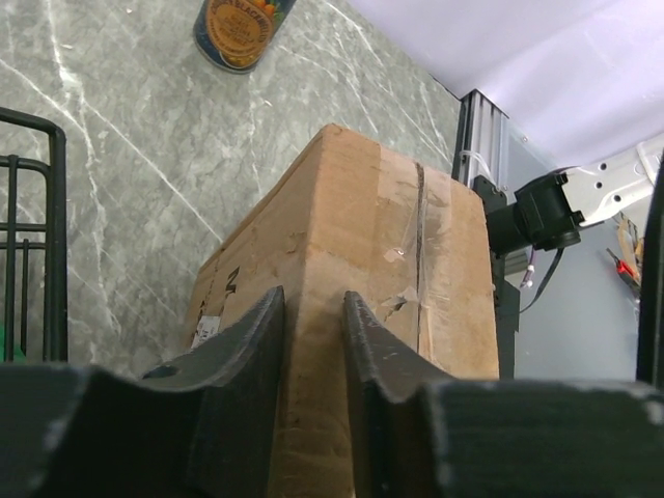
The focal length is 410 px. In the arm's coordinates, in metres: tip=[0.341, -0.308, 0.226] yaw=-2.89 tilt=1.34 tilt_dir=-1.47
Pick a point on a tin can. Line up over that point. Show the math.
Tin can: at (233, 30)
Where the gripper would land: (314, 299)
Gap right in the image ≈ -0.013 m
Gap up in the image ≈ 0.298 m
Image right, in the arm's axes = (cos(yaw), sin(yaw)) = (cos(-2.89), sin(-2.89)) = (-0.969, -0.249)
Image up, in the arm's axes = (-sin(yaw), cos(yaw)) = (0.249, -0.969)
Move = gap right × image right + gap up × image up = -0.013 × (-0.969, -0.249) + 0.298 × (0.249, -0.969) = (0.087, -0.286) m
Goal = tip + move = (0.341, -0.308) + (0.087, -0.286) = (0.428, -0.594) m
Length of the move = √(0.087² + (-0.286)²) = 0.299 m
Lined up before moving (within 0.02 m)? 0.299 ≥ 0.02, so no
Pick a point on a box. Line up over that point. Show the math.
Box: at (358, 218)
Where the gripper would land: (314, 299)
Gap right in the image ≈ 0.015 m
Gap up in the image ≈ 0.033 m
Image right, in the arm's axes = (cos(yaw), sin(yaw)) = (cos(-2.89), sin(-2.89)) = (-0.969, -0.249)
Image up, in the arm's axes = (-sin(yaw), cos(yaw)) = (0.249, -0.969)
Move = gap right × image right + gap up × image up = 0.015 × (-0.969, -0.249) + 0.033 × (0.249, -0.969) = (-0.006, -0.036) m
Goal = tip + move = (0.341, -0.308) + (-0.006, -0.036) = (0.335, -0.344) m
Length of the move = √((-0.006)² + (-0.036)²) = 0.036 m
Lined up before moving (within 0.02 m)? 0.036 ≥ 0.02, so no
